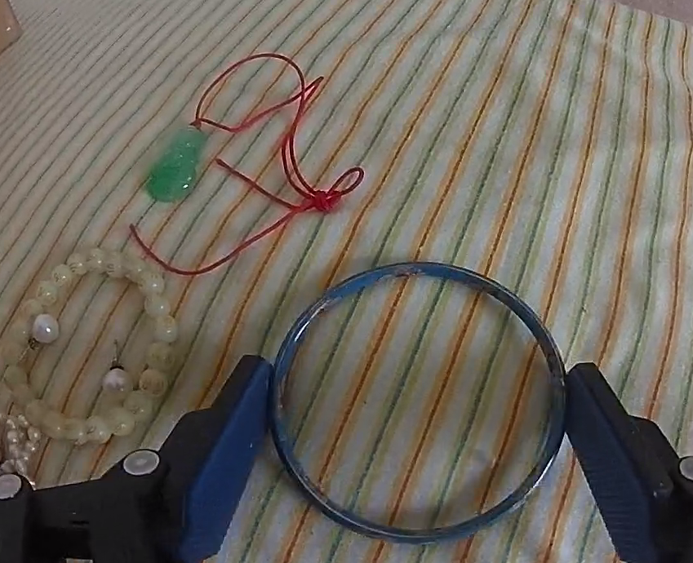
How far off is the point at (658, 468) from whoever took this picture?
Answer:
~71 millimeters
What's the straight distance from the point at (366, 229) over to the point at (658, 468)?
Answer:
~96 millimeters
ok so the point at (395, 480) and the point at (366, 229), which one is further away from the camera in this shot
Answer:
The point at (366, 229)
How big is the depth gap between the point at (15, 137) and the point at (92, 319)?
Answer:
~41 millimeters
the point at (392, 155) further from lens than the point at (355, 429)
(Y/N)
Answer:
Y
What's the 3D distance the point at (395, 480) to the point at (92, 319)?
Answer:
~96 millimeters
